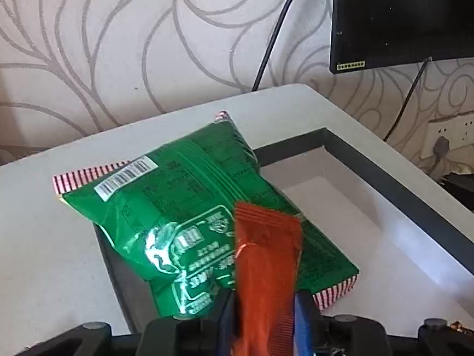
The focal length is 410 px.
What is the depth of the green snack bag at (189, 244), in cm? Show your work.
True span ≈ 7.4 cm
Edge pixels: (145, 282), (265, 179)
Span in the image = √((265 − 145)² + (282 − 179)²) = 158 px
Distance from the camera = focal length × true span / span in the image = 410 × 7.4 / 158 = 19.2 cm
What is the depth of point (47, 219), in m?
0.278
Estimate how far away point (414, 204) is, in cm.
23.1
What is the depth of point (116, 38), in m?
0.428
